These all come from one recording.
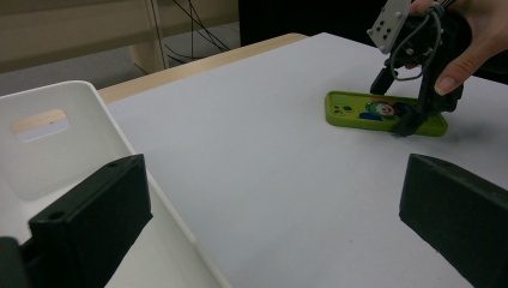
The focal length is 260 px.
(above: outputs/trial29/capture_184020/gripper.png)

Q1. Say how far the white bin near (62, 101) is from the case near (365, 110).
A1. about 348 mm

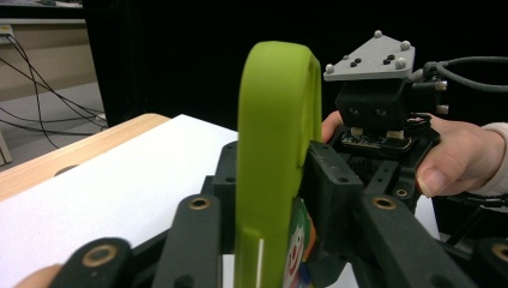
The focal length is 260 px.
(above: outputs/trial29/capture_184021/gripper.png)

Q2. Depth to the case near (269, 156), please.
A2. about 69 mm

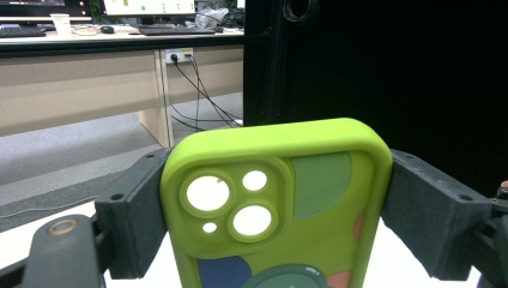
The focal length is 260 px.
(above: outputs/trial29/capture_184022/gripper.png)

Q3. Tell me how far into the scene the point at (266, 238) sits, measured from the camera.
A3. about 90 mm

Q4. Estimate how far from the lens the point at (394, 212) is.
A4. about 89 mm

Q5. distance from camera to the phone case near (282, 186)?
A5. about 84 mm

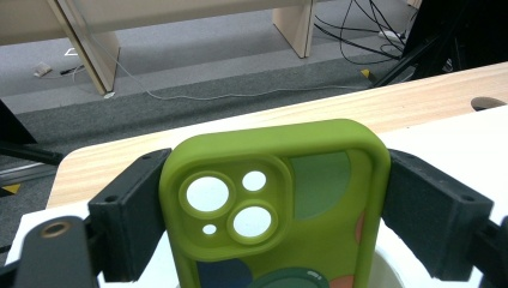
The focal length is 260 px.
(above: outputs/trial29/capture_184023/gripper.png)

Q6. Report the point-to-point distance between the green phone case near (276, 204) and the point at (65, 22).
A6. about 1482 mm

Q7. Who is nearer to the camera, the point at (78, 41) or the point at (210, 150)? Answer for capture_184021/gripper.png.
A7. the point at (210, 150)

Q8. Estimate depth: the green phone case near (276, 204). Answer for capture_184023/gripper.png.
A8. about 86 mm

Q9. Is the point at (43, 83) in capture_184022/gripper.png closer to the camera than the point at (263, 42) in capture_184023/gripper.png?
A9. yes

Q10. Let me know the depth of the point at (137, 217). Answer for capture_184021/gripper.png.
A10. about 316 mm

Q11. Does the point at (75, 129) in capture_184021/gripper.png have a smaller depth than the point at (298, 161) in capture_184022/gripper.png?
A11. no

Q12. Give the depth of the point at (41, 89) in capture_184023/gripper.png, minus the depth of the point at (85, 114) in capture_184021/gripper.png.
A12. -357 mm

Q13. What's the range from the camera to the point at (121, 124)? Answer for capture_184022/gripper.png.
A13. about 2131 mm

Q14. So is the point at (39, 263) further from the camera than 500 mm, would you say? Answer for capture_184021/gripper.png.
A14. no

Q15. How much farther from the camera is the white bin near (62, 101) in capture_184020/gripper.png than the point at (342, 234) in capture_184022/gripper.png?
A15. 134 mm

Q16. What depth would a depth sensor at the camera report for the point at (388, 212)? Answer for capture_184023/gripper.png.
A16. about 90 mm

